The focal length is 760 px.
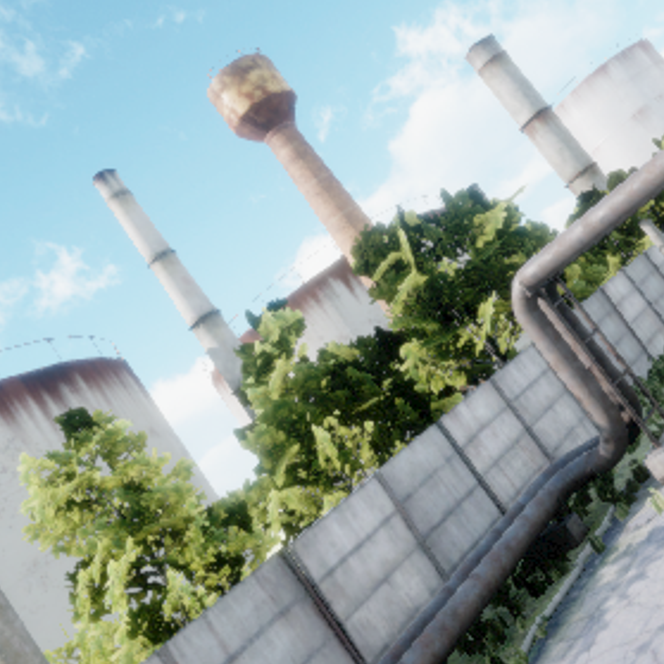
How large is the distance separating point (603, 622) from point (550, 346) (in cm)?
593

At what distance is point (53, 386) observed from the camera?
84724 millimetres

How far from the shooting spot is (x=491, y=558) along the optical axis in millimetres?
14604

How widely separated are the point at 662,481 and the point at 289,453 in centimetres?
896

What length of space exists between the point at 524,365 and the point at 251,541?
989 cm

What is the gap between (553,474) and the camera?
1794 cm

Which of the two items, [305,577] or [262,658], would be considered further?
[305,577]

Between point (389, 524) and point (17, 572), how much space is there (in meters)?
64.7

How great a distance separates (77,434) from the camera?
56.7 ft

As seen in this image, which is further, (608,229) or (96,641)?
(96,641)

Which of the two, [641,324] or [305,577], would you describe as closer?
[305,577]

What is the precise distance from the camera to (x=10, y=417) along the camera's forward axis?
79.9 m

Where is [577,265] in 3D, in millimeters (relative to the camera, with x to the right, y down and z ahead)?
(11700, -3186, 34538)

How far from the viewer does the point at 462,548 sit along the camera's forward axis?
1825 centimetres

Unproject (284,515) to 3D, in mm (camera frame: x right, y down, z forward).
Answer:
(-1140, 5099, 22792)

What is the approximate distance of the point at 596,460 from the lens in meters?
16.1

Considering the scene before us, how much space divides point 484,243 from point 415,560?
12852 mm

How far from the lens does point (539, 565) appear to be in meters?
15.9

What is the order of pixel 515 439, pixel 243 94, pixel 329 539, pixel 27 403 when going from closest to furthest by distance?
pixel 329 539, pixel 515 439, pixel 243 94, pixel 27 403

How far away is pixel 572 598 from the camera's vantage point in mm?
13523

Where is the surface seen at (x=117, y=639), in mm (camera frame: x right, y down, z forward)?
(-4020, 5953, 16632)

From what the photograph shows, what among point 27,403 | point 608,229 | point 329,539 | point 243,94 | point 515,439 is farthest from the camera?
point 27,403

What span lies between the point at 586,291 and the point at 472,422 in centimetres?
1588
